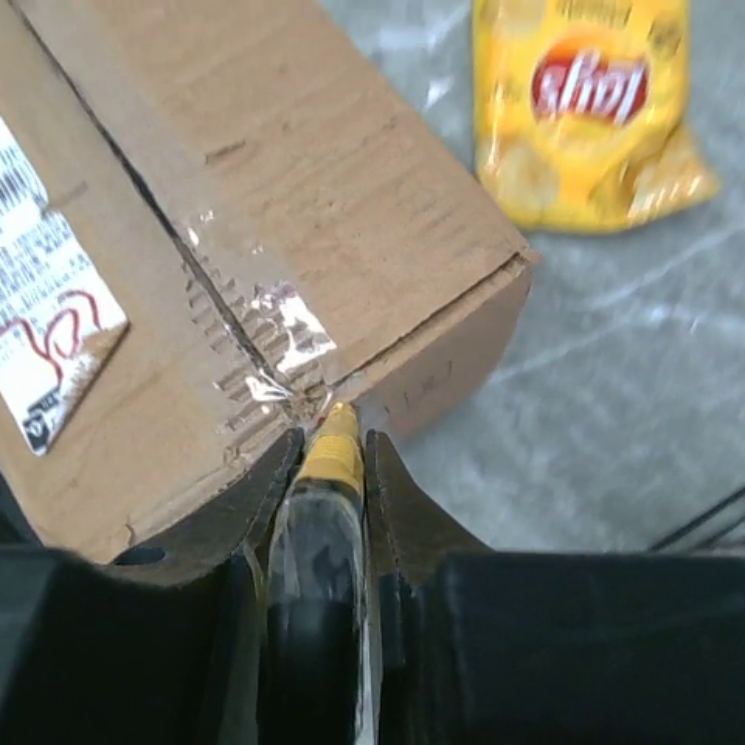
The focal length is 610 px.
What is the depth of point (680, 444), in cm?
45.8
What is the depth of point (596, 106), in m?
0.424
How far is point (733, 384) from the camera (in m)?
0.460
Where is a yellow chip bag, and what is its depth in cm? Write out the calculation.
Position in the image: (585, 146)
Edge pixels: (475, 117), (682, 114)
Size in pixels = sqrt((682 - 475)**2 + (117 - 114)**2) = 207 px
Actual size ~ 15.2 cm
Depth = focal length * actual size / size in pixels = 610 * 15.2 / 207 = 44.8 cm
